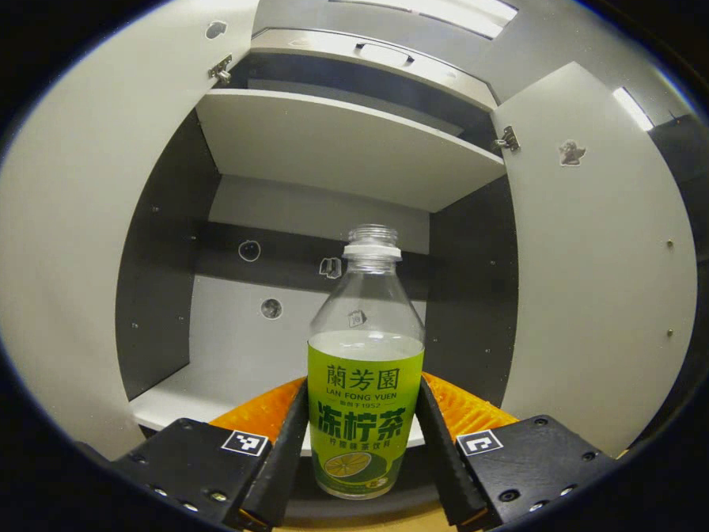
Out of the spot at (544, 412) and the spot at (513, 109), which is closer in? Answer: spot at (544, 412)
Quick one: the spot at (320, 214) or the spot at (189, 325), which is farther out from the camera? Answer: spot at (320, 214)
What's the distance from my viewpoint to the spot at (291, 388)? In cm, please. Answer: 12.2
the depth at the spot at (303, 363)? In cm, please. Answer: 44.5
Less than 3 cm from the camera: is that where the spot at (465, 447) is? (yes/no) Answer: no
